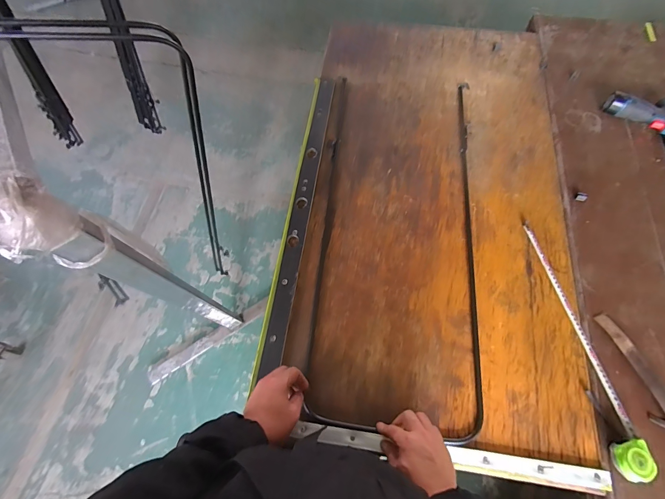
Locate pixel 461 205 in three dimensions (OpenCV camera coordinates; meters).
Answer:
(0.308, -0.106, 0.786)

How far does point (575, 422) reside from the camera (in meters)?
0.600

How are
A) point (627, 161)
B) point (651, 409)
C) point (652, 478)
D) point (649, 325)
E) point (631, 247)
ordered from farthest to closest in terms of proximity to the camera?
point (627, 161)
point (631, 247)
point (649, 325)
point (651, 409)
point (652, 478)

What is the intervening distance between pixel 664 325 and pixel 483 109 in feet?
2.108

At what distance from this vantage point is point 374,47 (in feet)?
3.319

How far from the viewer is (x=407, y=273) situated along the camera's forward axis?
722mm

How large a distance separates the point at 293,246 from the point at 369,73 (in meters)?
0.598

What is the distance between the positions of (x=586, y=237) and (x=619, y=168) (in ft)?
0.764

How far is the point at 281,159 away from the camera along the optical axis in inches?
68.66

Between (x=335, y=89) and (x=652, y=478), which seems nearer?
(x=652, y=478)

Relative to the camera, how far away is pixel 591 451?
0.580 m

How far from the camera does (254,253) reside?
1.566 m

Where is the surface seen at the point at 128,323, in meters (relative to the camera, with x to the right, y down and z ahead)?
(-0.909, 0.330, 1.458)

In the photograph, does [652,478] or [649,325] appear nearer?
[652,478]

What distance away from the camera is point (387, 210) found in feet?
2.574

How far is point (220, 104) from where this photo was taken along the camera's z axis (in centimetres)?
188.1

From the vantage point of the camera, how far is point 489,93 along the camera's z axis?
92.9cm

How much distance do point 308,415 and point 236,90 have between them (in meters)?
1.880

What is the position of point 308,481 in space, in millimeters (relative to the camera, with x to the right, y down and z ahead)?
(-23, 215, 304)

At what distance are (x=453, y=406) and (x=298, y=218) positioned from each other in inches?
19.81

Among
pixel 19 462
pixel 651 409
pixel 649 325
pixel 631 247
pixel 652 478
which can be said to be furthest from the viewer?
pixel 19 462

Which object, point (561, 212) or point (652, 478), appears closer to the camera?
point (652, 478)

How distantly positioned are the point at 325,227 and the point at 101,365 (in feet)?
4.067
